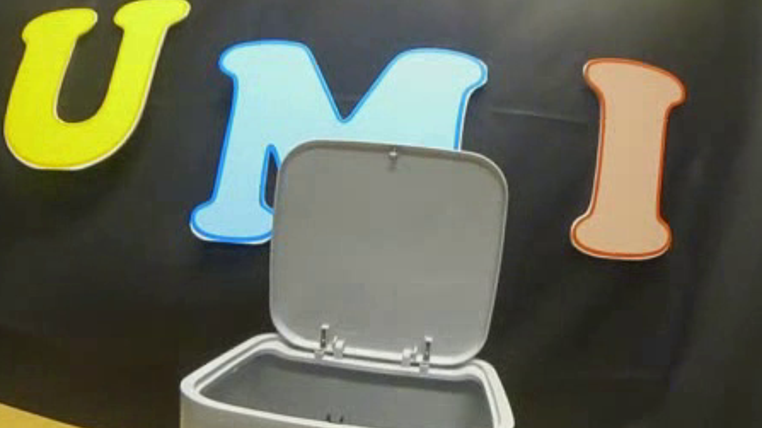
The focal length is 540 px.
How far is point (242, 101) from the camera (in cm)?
61.6
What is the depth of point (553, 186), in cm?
65.4
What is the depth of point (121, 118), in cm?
61.7
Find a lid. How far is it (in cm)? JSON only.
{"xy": [391, 212], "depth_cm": 43.1}
